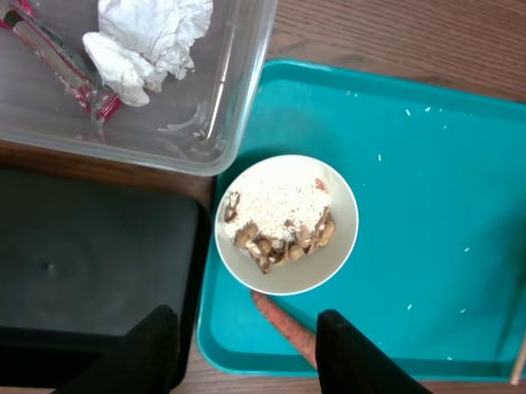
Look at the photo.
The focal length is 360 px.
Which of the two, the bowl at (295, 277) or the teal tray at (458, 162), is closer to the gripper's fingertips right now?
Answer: bowl
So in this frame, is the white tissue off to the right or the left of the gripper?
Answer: left
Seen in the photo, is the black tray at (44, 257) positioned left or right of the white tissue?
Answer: left
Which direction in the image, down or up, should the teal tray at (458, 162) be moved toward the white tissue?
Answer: up
